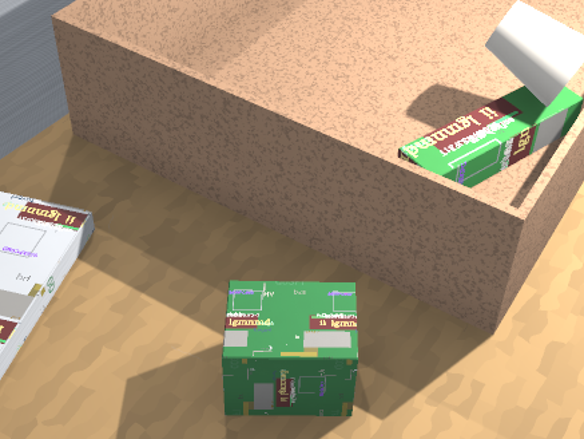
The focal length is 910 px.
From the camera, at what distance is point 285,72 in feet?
2.872

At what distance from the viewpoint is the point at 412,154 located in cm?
73.9

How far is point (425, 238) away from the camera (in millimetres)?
639

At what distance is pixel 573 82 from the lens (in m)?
0.877

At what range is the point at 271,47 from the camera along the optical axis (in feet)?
2.967

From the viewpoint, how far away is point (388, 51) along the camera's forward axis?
905 mm

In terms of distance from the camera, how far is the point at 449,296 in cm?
66.2

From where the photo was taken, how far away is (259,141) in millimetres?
676

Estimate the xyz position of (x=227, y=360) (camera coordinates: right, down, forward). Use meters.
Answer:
(-0.039, 0.086, 0.570)

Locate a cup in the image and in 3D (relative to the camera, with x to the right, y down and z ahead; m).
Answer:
[539, 50], at (0.207, -0.141, 0.743)

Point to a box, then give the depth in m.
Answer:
[290, 348], 0.573 m
